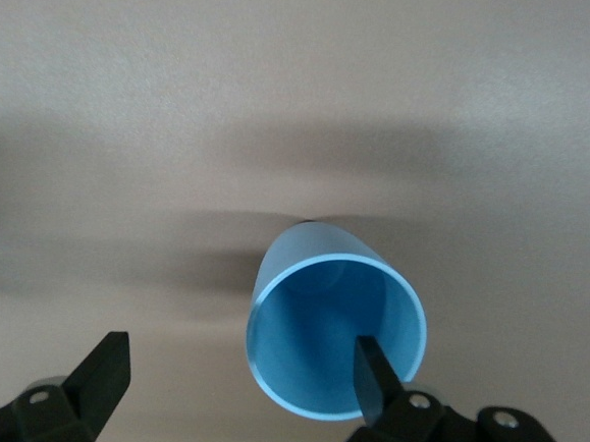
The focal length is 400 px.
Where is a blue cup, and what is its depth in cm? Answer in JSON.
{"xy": [326, 291], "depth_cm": 27.3}
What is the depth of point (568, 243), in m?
0.270
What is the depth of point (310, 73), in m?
0.244
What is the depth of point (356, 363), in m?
0.147
